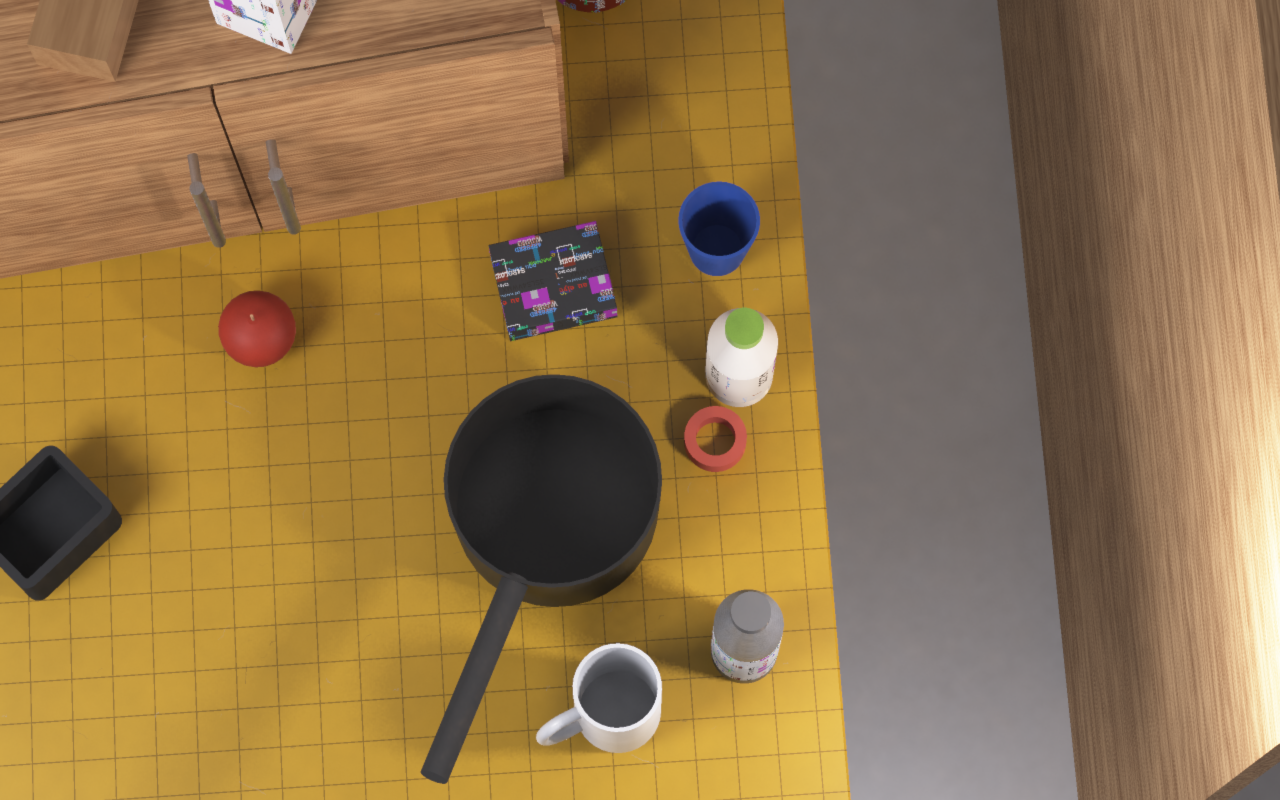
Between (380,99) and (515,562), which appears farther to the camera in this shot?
(515,562)

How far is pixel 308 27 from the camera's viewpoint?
7.855 ft

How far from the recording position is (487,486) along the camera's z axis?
8.639ft

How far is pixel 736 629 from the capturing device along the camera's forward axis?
96.75 inches

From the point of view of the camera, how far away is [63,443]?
2646 millimetres

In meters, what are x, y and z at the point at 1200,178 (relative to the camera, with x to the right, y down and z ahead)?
(0.422, -0.167, 2.459)

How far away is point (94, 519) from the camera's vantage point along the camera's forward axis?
257.7cm

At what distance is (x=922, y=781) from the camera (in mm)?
3329

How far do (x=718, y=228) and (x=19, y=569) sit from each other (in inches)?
24.78

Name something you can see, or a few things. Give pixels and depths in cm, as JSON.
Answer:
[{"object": "box", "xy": [553, 281], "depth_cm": 264.8}, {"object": "bottle", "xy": [746, 636], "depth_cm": 245.8}]

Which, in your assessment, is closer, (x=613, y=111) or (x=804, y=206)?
(x=613, y=111)

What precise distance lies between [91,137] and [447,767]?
539 mm

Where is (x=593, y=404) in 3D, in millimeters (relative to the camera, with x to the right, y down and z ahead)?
(-37, 4, 2612)

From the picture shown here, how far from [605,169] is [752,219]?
0.491 ft

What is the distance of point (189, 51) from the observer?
2.39 metres

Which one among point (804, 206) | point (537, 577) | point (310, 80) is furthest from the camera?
point (804, 206)

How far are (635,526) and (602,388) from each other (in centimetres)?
13.1

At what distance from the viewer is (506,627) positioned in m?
2.51
